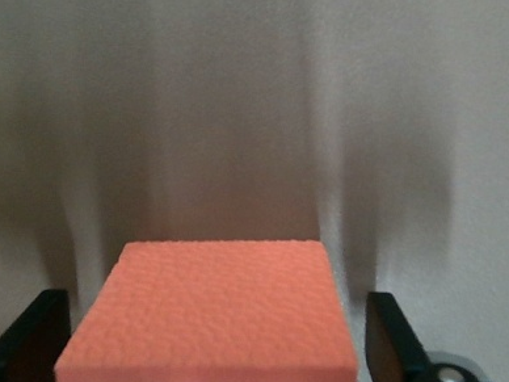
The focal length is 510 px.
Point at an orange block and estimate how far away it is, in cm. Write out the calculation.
Position in the image: (213, 335)
Edge pixels: (71, 339), (350, 339)
Apparent size = 350 − 71 = 279 px
True size ≈ 5.9 cm
Depth = focal length × true size ÷ apparent size = 510 × 5.9 ÷ 279 = 10.8 cm
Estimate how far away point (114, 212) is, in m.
0.15
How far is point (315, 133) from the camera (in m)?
0.14
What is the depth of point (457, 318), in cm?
15.5
